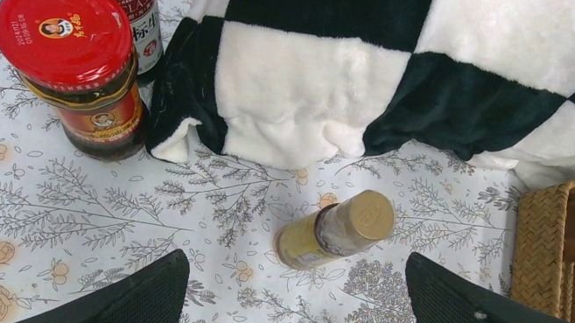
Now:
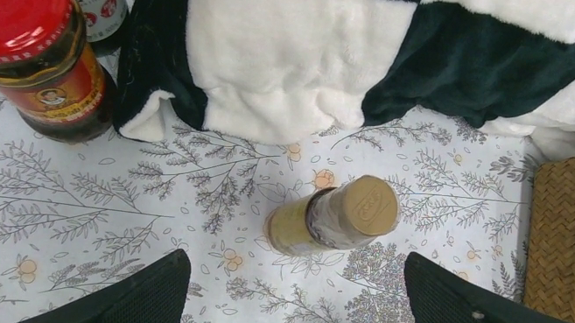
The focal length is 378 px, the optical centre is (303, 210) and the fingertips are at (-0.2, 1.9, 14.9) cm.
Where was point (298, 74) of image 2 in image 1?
[308, 108]
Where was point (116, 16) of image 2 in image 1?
[155, 55]
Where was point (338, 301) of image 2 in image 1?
[339, 313]
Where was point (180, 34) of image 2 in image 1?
[210, 72]
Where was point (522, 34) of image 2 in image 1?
[500, 80]
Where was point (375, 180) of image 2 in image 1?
[376, 194]
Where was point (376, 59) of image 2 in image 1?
[376, 98]
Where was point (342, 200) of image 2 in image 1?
[348, 209]
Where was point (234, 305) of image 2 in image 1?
[243, 312]
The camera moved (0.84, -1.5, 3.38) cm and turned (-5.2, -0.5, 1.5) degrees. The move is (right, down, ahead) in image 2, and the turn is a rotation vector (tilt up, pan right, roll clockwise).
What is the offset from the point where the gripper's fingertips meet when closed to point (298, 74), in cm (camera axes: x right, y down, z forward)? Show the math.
Match in image 1: (308, 108)
Lens distortion: small, but the point shifts too little to triangulate reliably
Depth ~ 27.5 cm
Right of the camera = (x - centre x) * depth / focal length = (298 - 303) * 27.5 / 378 = -0.4 cm
Down from the camera = (y - centre y) * depth / focal length = (74 - 210) * 27.5 / 378 = -9.9 cm
From the fingertips = (right, down, depth) - fingertips = (-0.4, -9.9, 27.5) - (-0.2, 1.9, 14.9) = (-0.2, -11.8, 12.6) cm
If I closed now, would that point be between the fingertips? no
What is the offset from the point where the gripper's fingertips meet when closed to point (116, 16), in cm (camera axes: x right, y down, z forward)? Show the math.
Match in image 1: (155, 55)
Lens distortion: small
Without the rotation = (155, 55) rotated by (5.2, 0.5, -1.5) degrees = (148, 18)
Parallax in x = 148 - 116 = 32 px
Pixels from centre = 148 - 303 = -155 px
Depth = (focal length * move right - pixels from centre * move ahead) / parallax = (378 * 0.84 - (-155) * 3.38) / 32 = (317.52 - (-523.9)) / 32 = 841.42 / 32 = 26.3 cm
Right of the camera ~ -13.2 cm
Down from the camera ~ -13.7 cm
From the fingertips = (right, down, depth) - fingertips = (-13.2, -13.7, 26.3) - (-0.2, 1.9, 14.9) = (-13.0, -15.6, 11.4) cm
If I closed now, would that point be between the fingertips? no
